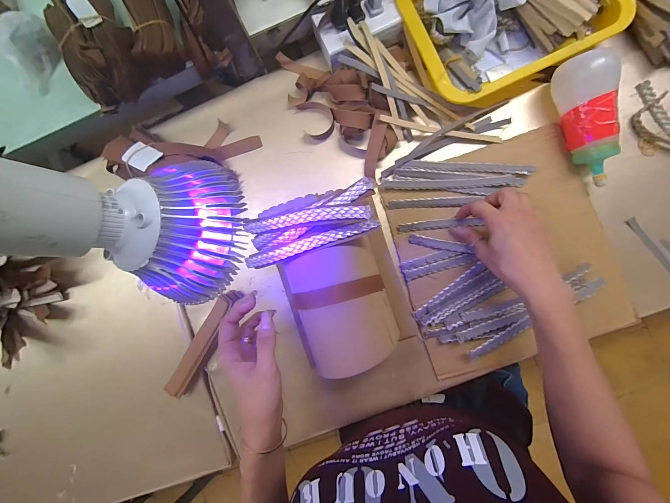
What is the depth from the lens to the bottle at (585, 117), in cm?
36.6
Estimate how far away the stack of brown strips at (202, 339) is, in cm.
43.1
